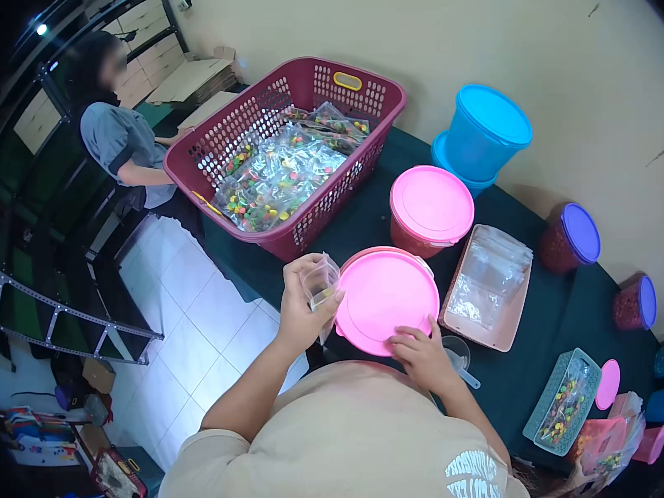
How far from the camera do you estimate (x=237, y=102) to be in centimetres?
61.2

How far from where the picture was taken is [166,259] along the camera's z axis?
1.721 meters

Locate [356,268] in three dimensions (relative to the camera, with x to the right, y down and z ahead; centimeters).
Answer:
(4.9, 3.7, 50.0)

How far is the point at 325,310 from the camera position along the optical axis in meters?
0.318

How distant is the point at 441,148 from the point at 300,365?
1265mm

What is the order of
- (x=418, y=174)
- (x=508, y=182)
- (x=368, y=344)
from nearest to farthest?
(x=368, y=344), (x=418, y=174), (x=508, y=182)

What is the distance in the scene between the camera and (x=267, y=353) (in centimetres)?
33.1

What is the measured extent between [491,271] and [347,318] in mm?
455

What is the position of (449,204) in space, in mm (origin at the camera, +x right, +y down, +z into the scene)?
(282, -109, 559)

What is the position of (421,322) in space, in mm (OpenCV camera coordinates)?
(170, 142, 454)

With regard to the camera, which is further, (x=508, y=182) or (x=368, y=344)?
(x=508, y=182)

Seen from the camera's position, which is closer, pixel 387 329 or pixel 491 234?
pixel 387 329

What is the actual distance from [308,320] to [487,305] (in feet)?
1.869

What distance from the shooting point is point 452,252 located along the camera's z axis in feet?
2.421

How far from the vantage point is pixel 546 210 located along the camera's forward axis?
0.721m

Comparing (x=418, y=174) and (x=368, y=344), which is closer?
(x=368, y=344)

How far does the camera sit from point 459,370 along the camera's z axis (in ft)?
1.721

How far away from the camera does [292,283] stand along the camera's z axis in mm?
327

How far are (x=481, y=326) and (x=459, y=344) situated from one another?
107 millimetres

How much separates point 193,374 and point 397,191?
160.5 centimetres

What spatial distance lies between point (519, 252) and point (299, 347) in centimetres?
66.7

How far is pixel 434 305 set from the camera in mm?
464

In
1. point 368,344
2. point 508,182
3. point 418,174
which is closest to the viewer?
point 368,344
